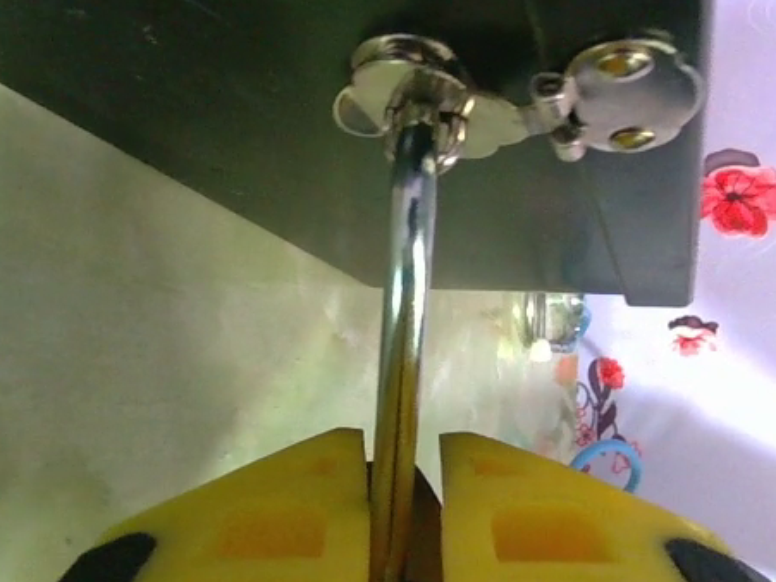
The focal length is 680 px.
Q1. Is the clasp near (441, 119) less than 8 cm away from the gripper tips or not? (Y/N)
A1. Y

